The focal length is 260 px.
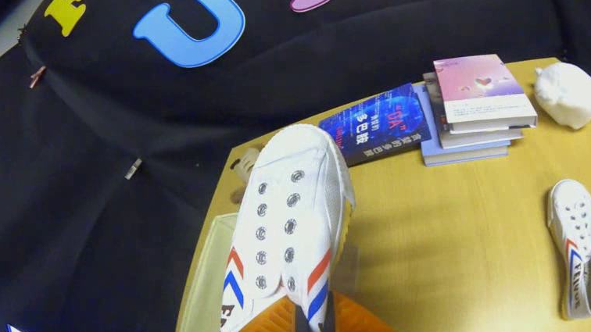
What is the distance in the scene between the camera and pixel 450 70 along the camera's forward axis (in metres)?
0.442

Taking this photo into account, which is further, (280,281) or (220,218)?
(220,218)

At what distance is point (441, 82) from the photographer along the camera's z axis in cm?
43.2

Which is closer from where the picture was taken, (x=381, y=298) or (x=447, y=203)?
(x=381, y=298)

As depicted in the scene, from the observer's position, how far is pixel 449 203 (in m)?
0.363

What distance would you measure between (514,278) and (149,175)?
1.256 metres

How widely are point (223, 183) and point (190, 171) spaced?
0.329m

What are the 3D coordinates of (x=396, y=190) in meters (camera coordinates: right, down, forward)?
(0.185, 0.049, 0.443)

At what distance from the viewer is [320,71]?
27.62 inches

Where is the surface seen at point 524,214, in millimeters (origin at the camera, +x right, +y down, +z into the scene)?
(343, 73, 264)

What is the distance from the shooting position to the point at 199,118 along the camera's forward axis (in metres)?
0.903

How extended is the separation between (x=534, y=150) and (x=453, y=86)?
0.212 m

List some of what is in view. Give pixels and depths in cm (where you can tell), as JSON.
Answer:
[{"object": "white figurine", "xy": [567, 96]}, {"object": "white shoe", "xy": [288, 226]}, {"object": "clear storage box", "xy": [201, 290]}, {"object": "blue book", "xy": [378, 123], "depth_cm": 50.3}, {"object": "yellow table", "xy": [460, 265], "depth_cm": 28.3}]

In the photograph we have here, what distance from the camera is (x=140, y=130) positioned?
93.2 centimetres

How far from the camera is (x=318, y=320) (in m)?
0.102

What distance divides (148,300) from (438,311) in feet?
3.372

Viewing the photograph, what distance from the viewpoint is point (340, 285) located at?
335 mm

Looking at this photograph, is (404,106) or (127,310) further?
(127,310)
